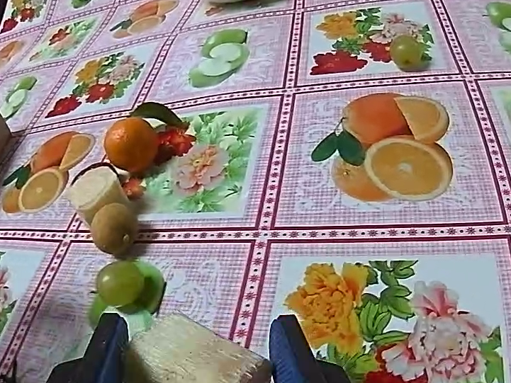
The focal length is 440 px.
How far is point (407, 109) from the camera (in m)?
0.233
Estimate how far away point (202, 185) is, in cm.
25.2
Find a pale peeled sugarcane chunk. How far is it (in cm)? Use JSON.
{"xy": [202, 382], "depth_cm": 10.4}
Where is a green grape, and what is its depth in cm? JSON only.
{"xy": [119, 280], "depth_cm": 20.3}
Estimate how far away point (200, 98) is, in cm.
31.4
